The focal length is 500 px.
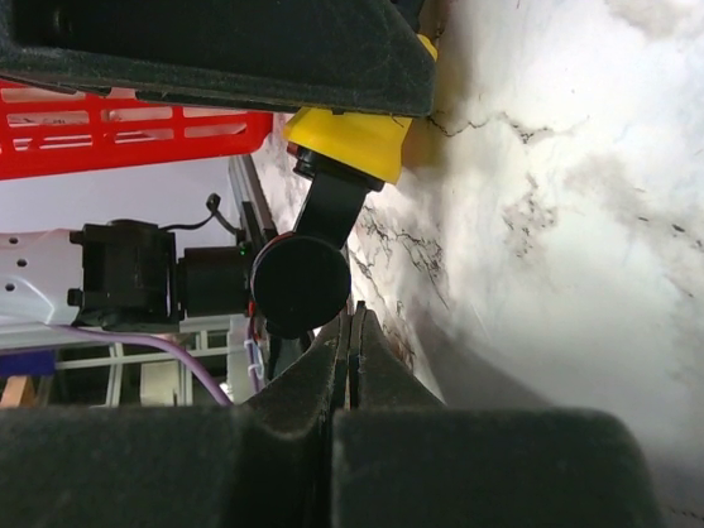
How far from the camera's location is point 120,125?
1.064ft

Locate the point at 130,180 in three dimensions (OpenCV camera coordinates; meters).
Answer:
(-0.294, -0.112, 0.671)

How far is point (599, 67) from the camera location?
78 millimetres

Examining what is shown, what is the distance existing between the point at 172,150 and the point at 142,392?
100.12 inches

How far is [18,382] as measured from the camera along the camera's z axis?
7.720 ft

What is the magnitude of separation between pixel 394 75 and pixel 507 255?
0.151ft

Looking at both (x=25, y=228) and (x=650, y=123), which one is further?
(x=25, y=228)

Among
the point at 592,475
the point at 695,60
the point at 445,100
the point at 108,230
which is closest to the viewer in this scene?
the point at 592,475

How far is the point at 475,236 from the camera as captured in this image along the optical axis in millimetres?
117

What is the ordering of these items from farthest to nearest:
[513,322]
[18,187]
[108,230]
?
[18,187] → [108,230] → [513,322]

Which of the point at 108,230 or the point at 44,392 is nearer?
the point at 108,230

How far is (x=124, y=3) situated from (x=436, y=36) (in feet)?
0.25

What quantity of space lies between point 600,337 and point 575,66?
0.05 m

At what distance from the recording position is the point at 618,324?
78mm

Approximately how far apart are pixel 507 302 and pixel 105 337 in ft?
1.23

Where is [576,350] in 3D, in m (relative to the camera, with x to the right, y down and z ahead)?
(0.040, 0.016, 0.087)

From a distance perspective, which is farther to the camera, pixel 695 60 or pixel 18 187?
pixel 18 187

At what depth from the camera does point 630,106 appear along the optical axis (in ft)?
0.24

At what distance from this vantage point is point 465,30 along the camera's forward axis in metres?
0.12

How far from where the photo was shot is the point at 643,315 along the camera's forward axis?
0.240 feet

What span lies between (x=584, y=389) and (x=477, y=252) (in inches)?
1.63

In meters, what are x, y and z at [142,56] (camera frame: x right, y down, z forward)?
(-0.039, -0.039, 0.093)

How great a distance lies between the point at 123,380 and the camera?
2.57m
